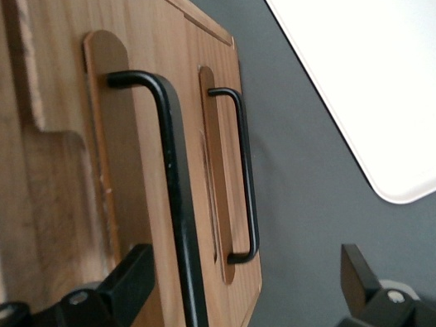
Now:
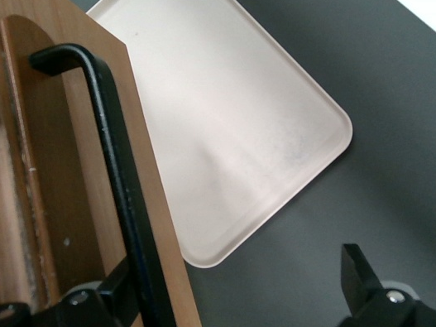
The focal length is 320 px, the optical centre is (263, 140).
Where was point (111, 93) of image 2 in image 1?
moved
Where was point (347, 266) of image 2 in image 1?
on the gripper
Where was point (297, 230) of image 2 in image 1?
out of view
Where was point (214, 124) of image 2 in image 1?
[434, 59]
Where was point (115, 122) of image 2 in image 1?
moved
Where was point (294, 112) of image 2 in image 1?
out of view
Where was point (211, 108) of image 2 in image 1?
[435, 40]
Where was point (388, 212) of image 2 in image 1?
out of view
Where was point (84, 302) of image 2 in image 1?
on the gripper
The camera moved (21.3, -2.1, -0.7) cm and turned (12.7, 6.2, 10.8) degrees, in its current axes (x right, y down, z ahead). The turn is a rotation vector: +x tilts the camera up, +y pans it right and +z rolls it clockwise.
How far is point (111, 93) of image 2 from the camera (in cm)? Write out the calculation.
In image 1: it moved, so can't triangulate
Depth ≈ 14.0 cm
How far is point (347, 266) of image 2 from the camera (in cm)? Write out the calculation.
In image 1: it moves with the camera, so can't triangulate
Depth ≈ 12.4 cm
